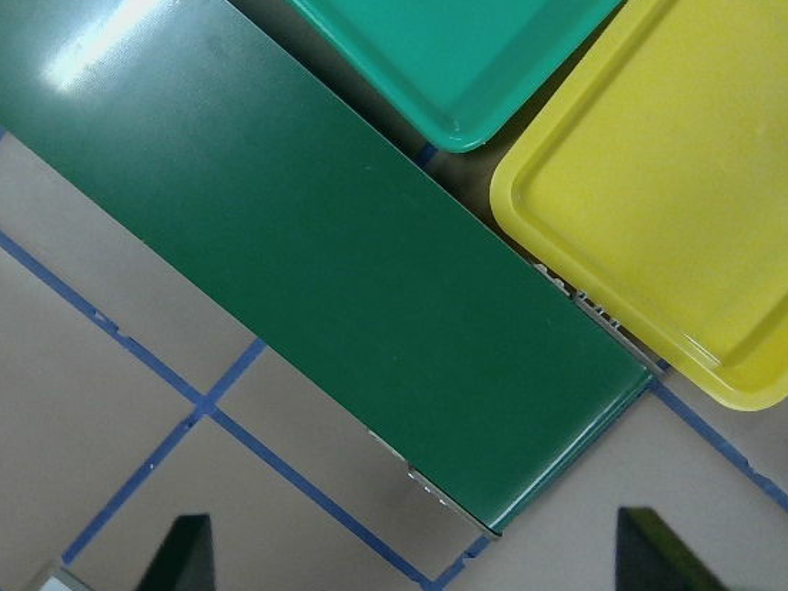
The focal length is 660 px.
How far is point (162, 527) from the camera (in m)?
0.536
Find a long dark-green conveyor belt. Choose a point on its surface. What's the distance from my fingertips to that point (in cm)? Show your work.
Where the fingertips would meet: pixel (410, 526), depth ≈ 16.0 cm
Long dark-green conveyor belt: pixel (103, 52), depth ≈ 40.4 cm
Ahead = object depth - fingertip depth = 40.4 - 16.0 = 24.4 cm
Right of the fingertips ≈ -16.9 cm
Down from the fingertips ≈ -20.1 cm
Straight-line distance = sqrt(ahead^2 + right^2 + down^2) = sqrt(24.4^2 + (-16.9)^2 + (-20.1)^2) = 35.8 cm
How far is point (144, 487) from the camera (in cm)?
53.0
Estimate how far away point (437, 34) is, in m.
0.457
